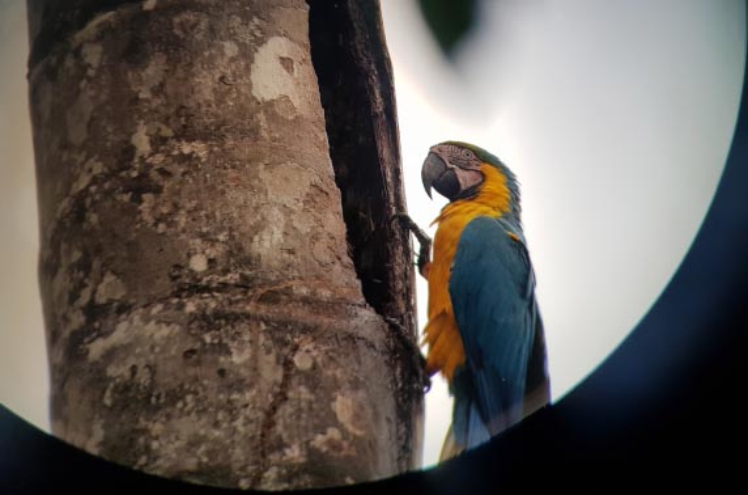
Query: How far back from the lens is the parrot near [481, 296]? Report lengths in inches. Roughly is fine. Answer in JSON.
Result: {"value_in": 70}
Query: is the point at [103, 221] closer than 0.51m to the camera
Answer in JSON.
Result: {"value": false}
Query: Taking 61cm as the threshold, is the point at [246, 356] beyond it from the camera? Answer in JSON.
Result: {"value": true}
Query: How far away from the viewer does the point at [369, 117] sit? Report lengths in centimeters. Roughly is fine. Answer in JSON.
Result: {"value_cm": 149}
